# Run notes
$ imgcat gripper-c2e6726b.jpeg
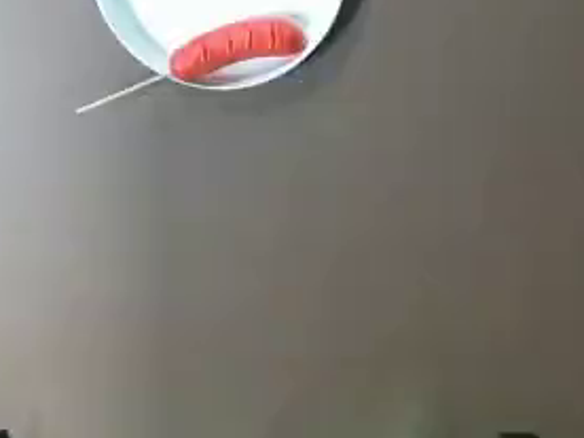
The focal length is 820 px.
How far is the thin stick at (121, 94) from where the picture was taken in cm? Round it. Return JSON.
{"answer_cm": 62}
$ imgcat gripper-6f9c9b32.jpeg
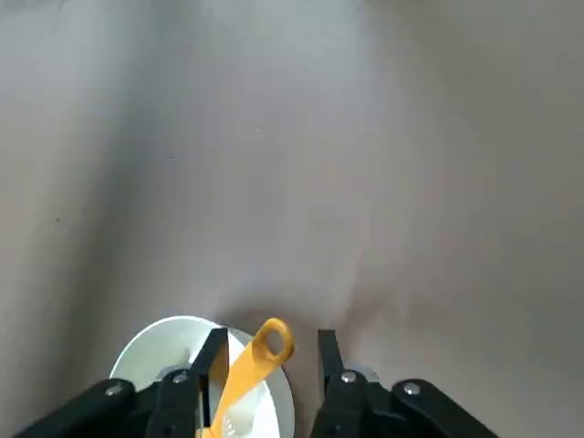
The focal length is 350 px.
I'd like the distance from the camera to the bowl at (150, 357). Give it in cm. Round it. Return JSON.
{"answer_cm": 22}
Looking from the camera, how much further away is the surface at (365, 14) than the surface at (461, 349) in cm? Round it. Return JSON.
{"answer_cm": 6}
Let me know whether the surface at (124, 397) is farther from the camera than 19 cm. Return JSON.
{"answer": false}
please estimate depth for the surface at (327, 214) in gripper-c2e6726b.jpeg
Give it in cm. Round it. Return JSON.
{"answer_cm": 64}
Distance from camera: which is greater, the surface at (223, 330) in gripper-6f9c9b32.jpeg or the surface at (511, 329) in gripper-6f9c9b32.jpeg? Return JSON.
{"answer": "surface at (511, 329) in gripper-6f9c9b32.jpeg"}
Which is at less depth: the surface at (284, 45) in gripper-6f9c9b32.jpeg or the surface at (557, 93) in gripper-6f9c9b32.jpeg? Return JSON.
{"answer": "surface at (557, 93) in gripper-6f9c9b32.jpeg"}
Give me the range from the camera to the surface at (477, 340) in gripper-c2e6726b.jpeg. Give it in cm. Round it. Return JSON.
{"answer_cm": 67}
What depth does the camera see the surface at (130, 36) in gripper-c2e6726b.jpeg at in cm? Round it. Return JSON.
{"answer_cm": 59}
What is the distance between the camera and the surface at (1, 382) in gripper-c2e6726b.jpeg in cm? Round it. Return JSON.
{"answer_cm": 72}
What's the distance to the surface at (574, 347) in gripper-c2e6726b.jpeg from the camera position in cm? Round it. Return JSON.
{"answer_cm": 66}
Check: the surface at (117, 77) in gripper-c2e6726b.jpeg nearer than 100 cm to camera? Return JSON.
{"answer": true}
